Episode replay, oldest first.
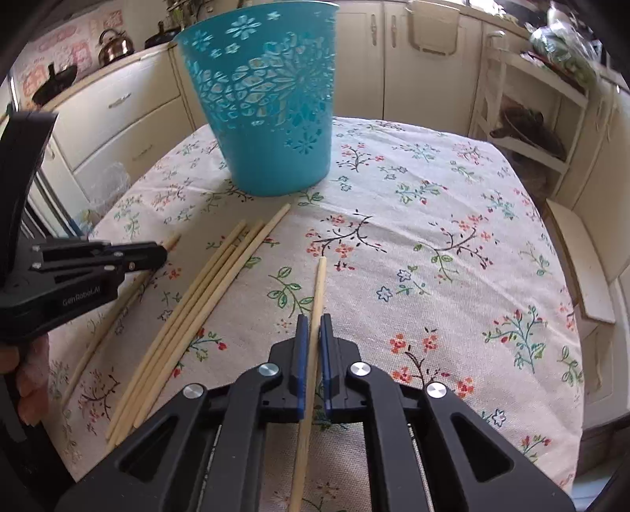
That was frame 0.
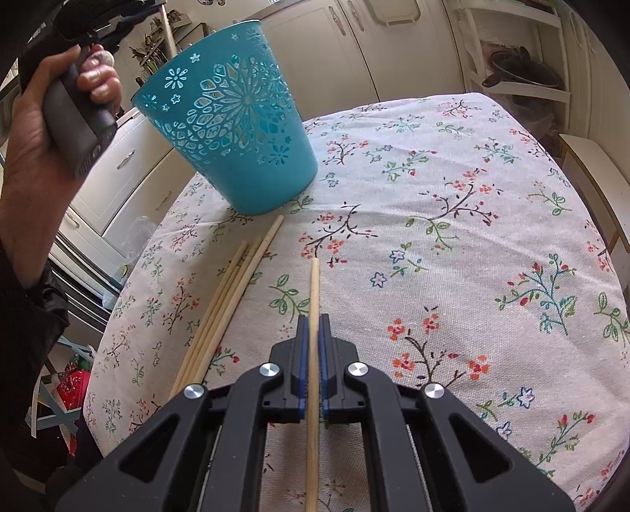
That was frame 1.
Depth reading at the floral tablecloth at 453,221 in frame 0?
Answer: roughly 16.8cm
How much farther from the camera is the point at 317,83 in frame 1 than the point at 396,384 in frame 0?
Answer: 72.8cm
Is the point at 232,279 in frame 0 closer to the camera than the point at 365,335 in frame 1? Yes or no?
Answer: no
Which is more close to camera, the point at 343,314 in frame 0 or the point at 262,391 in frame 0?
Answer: the point at 262,391 in frame 0
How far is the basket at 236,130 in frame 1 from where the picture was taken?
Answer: roughly 14.7cm
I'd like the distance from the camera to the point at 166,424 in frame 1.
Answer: roughly 4.6cm
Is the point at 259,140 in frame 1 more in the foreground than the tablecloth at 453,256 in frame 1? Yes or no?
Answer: no
